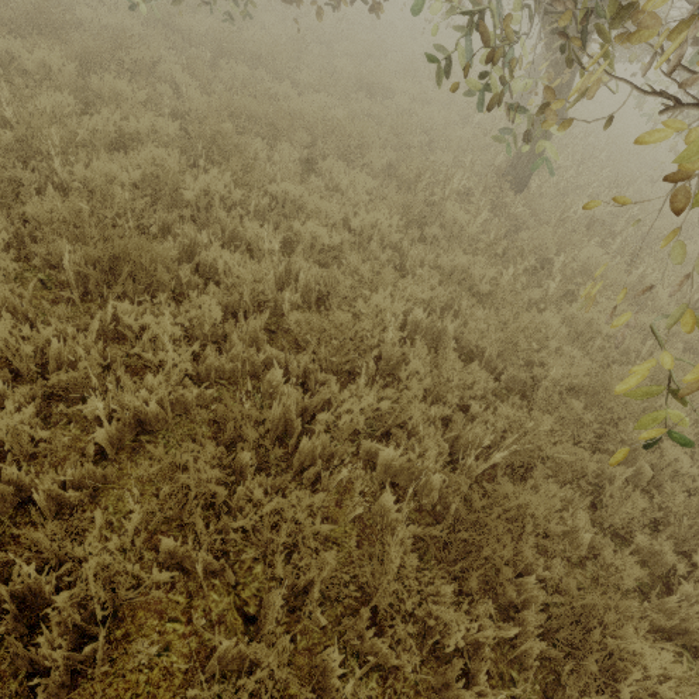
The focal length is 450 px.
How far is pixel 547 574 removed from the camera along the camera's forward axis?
3.08m

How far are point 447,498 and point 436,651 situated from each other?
1012mm

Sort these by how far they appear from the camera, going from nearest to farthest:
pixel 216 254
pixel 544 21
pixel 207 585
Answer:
pixel 207 585 < pixel 216 254 < pixel 544 21

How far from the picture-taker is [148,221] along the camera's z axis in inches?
190

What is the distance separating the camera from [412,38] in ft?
53.2

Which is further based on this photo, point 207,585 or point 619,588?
point 619,588

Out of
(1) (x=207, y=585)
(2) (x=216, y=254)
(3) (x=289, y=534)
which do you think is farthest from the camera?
(2) (x=216, y=254)

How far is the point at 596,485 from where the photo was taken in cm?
406

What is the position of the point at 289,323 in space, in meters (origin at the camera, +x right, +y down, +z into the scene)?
(-0.53, -0.22, 4.04)

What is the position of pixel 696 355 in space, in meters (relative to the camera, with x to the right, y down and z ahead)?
(4.69, 0.10, 6.02)

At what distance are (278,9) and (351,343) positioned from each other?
44.3 ft

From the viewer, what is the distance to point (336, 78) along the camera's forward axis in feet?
32.4

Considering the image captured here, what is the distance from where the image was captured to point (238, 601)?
8.68 feet

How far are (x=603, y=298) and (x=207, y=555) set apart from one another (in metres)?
5.05

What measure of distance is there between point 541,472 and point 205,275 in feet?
12.1

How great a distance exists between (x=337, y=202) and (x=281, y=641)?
16.7ft

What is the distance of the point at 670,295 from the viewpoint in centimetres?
216

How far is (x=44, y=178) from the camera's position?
4.74 meters

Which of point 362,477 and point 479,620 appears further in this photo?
point 362,477

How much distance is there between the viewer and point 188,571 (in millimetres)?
2690

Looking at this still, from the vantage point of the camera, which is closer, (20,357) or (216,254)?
(20,357)

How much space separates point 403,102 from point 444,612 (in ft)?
31.4

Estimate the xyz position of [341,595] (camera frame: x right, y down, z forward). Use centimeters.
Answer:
(-4, 149, 266)
